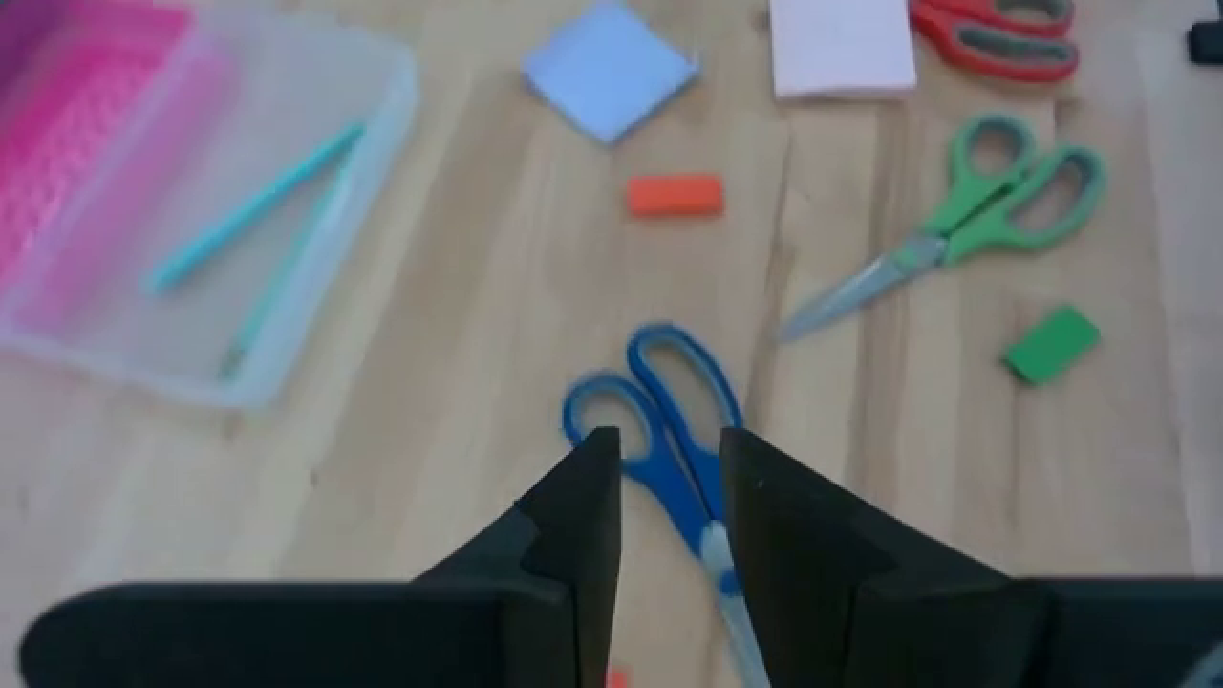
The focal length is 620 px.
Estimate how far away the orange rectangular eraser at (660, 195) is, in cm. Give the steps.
Physical size ≈ 4.9 cm
Endpoints: (627, 197), (721, 194)
Size in the image = √((721 - 627)² + (197 - 194)²) = 94 px
Depth = focal length × physical size / size in the image = 620 × 4.9 / 94 = 32.3 cm
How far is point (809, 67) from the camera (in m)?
0.35
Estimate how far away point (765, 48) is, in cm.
36.7
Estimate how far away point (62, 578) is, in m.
0.27
